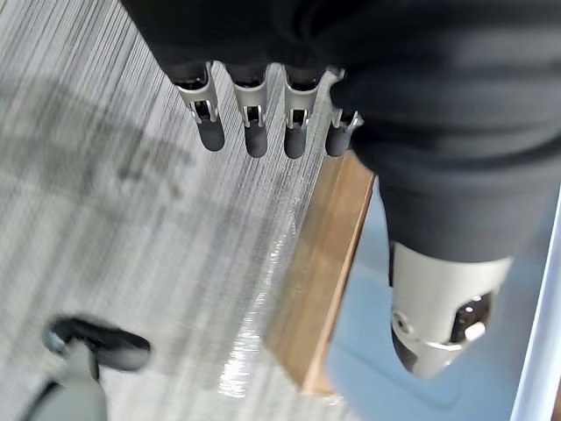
Please tell me the depth of pixel (62, 149) as seen from the camera. Answer in inches.
18.5
What distance separates pixel (224, 196) from the camera? Answer in inches.
22.9
Can you estimate how far pixel (160, 243) is from pixel (89, 285)? Answer in inches.
5.7
